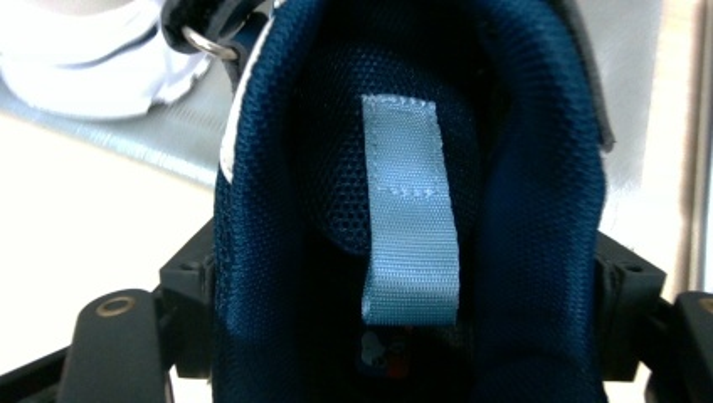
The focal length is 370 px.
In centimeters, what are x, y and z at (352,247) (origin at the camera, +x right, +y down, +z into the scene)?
(-0.1, 0.9, 6.8)

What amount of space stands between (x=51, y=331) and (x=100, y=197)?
5.3 centimetres

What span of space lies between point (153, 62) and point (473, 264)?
0.466 ft

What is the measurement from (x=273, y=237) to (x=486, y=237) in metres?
0.040

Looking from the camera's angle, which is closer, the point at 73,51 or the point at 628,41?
the point at 73,51

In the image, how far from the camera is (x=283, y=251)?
6.4 cm

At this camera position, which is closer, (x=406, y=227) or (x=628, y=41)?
(x=406, y=227)

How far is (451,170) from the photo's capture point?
0.072m

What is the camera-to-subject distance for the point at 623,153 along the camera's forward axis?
0.534 ft

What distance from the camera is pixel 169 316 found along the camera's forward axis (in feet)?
0.213

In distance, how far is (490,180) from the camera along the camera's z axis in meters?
0.070

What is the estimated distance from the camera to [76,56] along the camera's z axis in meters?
0.130

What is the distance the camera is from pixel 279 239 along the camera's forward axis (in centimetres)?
6.3

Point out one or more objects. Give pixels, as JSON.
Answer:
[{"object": "metal ring", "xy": [202, 41]}]

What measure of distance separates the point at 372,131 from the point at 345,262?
1.02 inches

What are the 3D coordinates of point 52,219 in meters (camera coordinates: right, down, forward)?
(-0.124, 0.007, 0.148)

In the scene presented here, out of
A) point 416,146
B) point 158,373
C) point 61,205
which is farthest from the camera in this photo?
point 61,205

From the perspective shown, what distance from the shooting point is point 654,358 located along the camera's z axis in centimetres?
6.5
